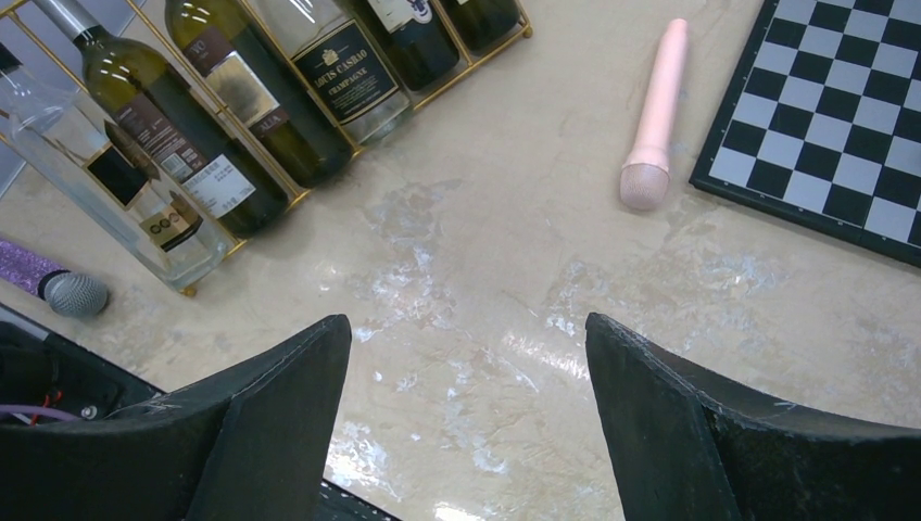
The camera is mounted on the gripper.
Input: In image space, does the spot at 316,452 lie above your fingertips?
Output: No.
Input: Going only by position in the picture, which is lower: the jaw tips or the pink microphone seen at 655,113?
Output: In the picture, the jaw tips appear lower than the pink microphone seen at 655,113.
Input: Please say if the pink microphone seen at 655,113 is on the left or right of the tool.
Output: Pretty sure it's right.
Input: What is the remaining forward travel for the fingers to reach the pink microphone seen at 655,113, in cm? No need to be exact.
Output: That'd be 36 cm.
